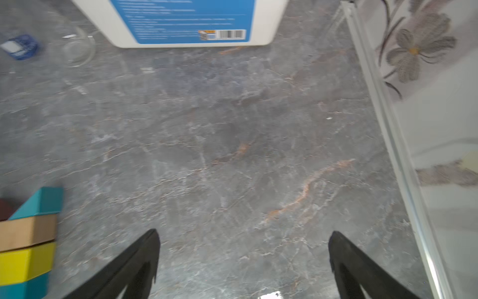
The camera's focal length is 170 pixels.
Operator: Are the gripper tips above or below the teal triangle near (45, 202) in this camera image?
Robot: The gripper tips appear below the teal triangle near (45, 202) in the camera image.
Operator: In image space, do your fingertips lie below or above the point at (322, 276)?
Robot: In the image, the fingertips are above the point at (322, 276).
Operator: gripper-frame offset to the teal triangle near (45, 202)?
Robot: Move 238 millimetres left, 61 millimetres down and 88 millimetres forward.
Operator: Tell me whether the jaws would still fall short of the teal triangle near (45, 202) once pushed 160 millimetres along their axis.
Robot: No.
